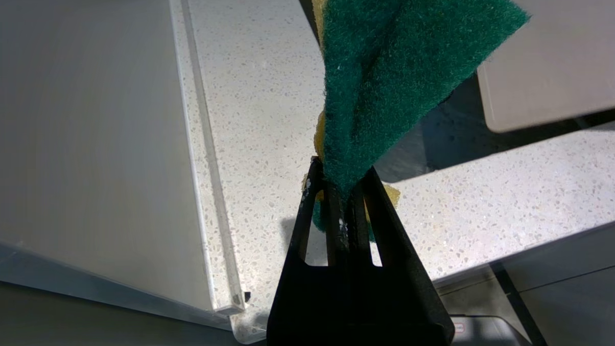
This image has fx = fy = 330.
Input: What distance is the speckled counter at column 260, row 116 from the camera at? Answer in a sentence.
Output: I'd estimate 384 millimetres.
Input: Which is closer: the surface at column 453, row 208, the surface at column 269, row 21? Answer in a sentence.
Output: I'd say the surface at column 453, row 208.
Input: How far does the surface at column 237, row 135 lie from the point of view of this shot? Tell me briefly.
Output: Looks like 372 millimetres.
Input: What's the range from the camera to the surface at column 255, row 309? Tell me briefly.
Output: Estimated at 284 millimetres.
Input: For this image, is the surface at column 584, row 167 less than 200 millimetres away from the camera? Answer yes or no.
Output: No.
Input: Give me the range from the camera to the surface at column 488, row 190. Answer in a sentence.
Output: The depth is 325 millimetres.
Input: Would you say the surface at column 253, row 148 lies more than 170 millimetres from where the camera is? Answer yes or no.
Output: Yes.
